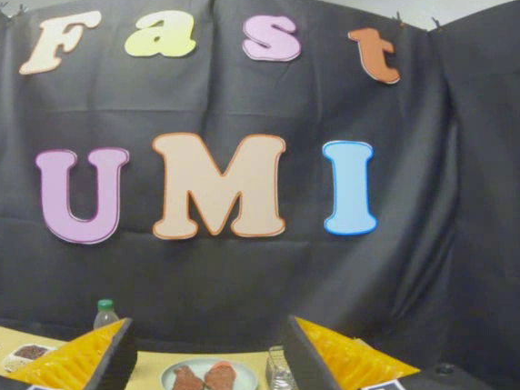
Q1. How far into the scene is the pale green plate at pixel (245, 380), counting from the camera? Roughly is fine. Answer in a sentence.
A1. The distance between the lens and the pale green plate at pixel (245, 380) is 51 centimetres.

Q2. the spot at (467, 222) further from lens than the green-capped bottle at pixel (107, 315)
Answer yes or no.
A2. Yes

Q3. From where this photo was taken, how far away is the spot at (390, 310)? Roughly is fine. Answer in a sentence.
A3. From the look of it, the spot at (390, 310) is 83 centimetres from the camera.

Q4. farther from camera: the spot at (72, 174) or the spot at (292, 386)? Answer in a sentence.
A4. Comparing how far the spot at (72, 174) and the spot at (292, 386) are from the camera, the farther is the spot at (72, 174).

